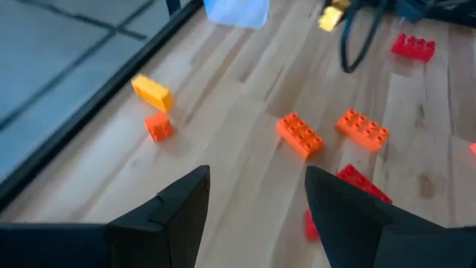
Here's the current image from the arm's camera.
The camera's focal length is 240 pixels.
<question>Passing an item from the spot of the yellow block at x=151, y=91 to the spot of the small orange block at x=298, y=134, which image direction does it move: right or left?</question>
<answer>right</answer>
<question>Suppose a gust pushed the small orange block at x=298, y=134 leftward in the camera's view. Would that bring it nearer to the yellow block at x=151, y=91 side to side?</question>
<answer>yes</answer>
